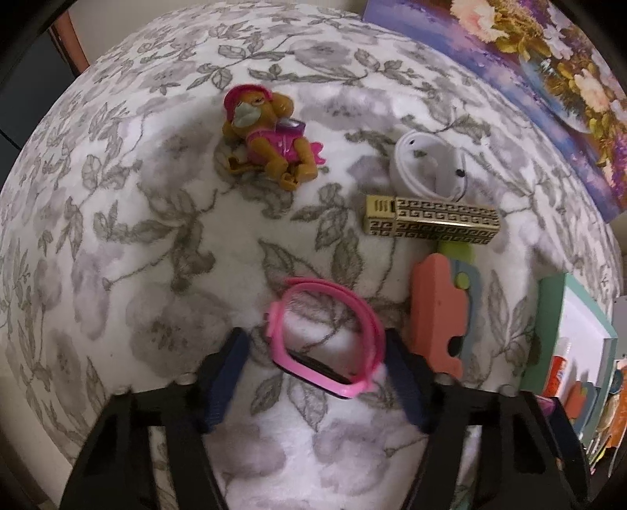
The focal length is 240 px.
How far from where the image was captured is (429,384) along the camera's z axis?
0.235 ft

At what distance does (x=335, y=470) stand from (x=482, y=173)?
242 millimetres

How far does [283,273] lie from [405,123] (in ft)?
0.499

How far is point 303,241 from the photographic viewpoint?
5.23 inches

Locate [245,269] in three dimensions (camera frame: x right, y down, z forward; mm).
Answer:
(-37, 0, 128)

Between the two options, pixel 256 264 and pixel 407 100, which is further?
pixel 407 100

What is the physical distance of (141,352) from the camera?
0.113m

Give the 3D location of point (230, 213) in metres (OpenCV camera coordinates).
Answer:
(-0.048, -0.033, 0.133)

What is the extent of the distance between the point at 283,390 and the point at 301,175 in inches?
4.54

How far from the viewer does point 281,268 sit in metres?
0.129

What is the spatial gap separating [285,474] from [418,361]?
106mm

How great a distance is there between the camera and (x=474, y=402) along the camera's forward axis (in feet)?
0.195

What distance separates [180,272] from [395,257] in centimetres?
12.5

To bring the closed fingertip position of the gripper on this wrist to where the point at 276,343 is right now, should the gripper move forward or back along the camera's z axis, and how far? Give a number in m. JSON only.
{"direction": "back", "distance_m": 0.022}

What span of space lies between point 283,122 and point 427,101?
0.430 feet

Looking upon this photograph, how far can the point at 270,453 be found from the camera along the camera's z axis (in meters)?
0.108

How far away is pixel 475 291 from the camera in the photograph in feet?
0.397

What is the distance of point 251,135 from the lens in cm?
11.9

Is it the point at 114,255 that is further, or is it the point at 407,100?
the point at 407,100

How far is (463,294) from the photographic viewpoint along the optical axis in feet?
0.379

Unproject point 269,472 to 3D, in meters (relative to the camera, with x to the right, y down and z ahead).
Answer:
(-0.026, 0.122, 0.105)

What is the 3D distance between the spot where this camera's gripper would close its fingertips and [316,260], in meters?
0.040

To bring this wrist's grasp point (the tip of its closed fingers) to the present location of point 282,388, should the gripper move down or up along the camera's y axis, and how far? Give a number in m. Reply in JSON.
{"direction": "down", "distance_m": 0.028}

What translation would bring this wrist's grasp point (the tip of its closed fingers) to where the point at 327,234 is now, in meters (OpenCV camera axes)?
(0.009, -0.054, 0.004)

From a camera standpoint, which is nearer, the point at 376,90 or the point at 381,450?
the point at 381,450
